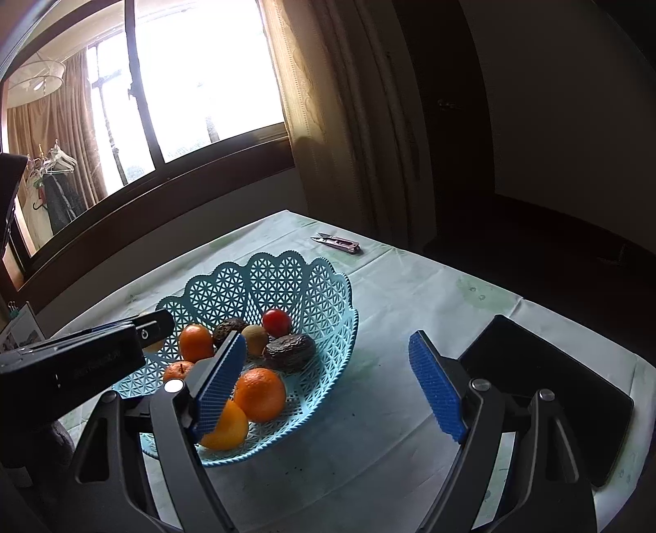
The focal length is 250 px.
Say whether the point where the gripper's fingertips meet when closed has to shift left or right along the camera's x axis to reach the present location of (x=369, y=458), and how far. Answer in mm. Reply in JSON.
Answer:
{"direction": "right", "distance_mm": 26}

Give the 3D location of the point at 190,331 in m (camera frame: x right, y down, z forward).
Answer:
(-0.125, 0.058, 0.207)

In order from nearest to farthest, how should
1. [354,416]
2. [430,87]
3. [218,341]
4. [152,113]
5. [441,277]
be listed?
1. [354,416]
2. [218,341]
3. [441,277]
4. [152,113]
5. [430,87]

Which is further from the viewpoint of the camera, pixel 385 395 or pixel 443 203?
pixel 443 203

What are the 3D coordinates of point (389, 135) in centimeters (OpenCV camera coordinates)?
(22.9, -47.5, 78.6)

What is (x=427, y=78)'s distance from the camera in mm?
1022

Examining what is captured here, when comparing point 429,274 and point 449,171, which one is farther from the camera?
point 449,171

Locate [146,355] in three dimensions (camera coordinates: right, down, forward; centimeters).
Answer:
(-17.2, 8.3, 18.8)

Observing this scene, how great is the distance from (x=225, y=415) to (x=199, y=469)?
0.300 feet

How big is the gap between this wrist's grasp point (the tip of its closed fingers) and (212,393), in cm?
6.9

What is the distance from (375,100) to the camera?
0.705m

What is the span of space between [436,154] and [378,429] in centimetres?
145.3

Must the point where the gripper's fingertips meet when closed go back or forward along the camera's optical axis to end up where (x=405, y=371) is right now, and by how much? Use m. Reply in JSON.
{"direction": "forward", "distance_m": 0.040}

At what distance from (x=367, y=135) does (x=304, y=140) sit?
0.211 metres

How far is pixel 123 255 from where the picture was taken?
593 millimetres

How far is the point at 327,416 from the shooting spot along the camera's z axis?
15.3 centimetres

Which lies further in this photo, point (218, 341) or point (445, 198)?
point (445, 198)

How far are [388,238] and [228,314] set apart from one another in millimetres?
785

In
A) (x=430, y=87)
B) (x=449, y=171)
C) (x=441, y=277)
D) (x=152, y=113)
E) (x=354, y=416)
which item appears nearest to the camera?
(x=354, y=416)

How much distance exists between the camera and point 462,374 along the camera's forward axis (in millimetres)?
75

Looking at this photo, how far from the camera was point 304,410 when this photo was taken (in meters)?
0.138

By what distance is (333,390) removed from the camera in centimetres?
17.0

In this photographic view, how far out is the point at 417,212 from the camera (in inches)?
39.35

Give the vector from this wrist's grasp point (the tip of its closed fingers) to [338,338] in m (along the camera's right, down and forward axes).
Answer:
(0.009, 0.012, 0.044)

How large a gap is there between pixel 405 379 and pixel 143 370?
0.224 meters

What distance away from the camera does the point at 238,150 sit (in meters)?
0.798

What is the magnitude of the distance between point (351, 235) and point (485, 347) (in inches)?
10.38
